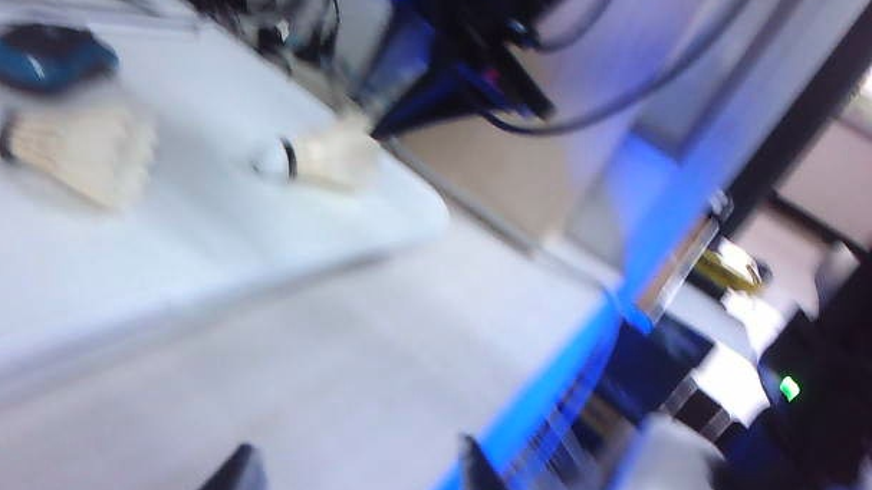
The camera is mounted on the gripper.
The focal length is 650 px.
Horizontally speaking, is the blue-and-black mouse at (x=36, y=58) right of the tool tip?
nope

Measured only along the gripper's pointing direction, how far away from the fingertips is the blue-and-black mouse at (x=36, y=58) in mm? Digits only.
330

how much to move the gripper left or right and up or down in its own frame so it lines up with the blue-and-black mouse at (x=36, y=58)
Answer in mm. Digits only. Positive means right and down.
(-234, 42)

